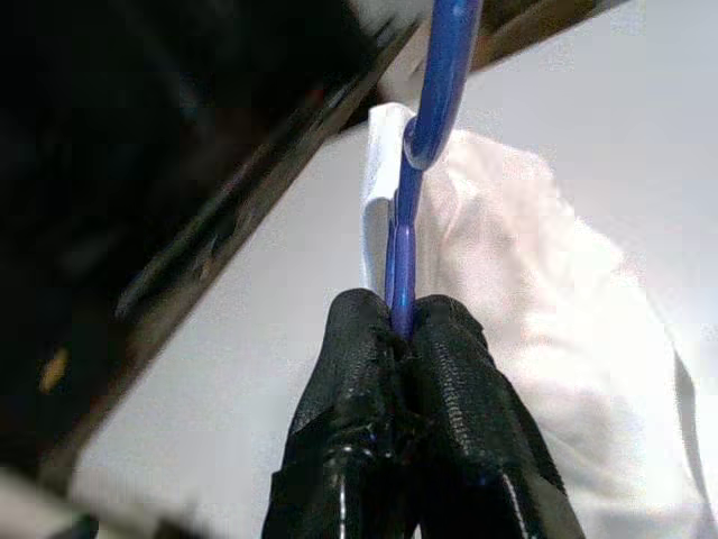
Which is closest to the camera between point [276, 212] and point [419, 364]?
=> point [419, 364]
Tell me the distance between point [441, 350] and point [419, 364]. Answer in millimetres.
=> Looks like 4 millimeters.
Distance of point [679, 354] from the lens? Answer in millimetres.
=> Its depth is about 223 millimeters.
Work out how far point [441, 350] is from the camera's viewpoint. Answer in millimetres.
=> Close to 71 millimeters.
